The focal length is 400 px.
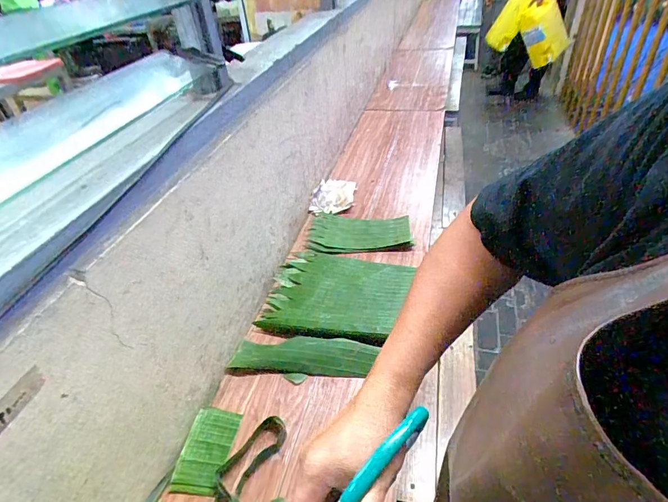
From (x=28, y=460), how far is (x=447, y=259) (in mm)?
423

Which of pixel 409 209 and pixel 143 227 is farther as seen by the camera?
pixel 409 209

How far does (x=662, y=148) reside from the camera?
0.291 metres

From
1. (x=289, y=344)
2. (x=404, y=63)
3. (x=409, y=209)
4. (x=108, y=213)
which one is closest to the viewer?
(x=108, y=213)

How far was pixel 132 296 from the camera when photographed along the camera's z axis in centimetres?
46.1

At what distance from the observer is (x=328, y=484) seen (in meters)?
0.292

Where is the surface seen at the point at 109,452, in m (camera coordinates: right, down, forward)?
(-0.254, 0.228, 0.452)

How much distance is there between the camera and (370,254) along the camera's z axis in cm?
89.0

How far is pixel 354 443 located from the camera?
29.9 cm

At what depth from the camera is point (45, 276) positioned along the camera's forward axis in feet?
1.189

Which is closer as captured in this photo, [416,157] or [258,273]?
[258,273]

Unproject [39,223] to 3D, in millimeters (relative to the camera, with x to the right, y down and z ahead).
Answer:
(-284, -26, 385)

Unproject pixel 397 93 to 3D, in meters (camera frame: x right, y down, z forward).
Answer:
(0.267, -0.659, 1.668)

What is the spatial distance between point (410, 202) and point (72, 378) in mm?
824

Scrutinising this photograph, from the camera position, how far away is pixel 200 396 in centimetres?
61.8

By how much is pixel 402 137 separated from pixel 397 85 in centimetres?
51.9

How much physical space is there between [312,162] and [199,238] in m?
0.521

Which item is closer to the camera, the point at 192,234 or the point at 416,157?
the point at 192,234

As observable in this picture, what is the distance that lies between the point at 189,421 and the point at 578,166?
1.926 ft

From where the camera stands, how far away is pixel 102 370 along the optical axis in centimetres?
42.9

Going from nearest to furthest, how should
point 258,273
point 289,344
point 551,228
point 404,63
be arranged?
point 551,228, point 289,344, point 258,273, point 404,63

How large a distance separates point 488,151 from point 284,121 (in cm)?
216.4

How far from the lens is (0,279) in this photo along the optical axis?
0.330 meters
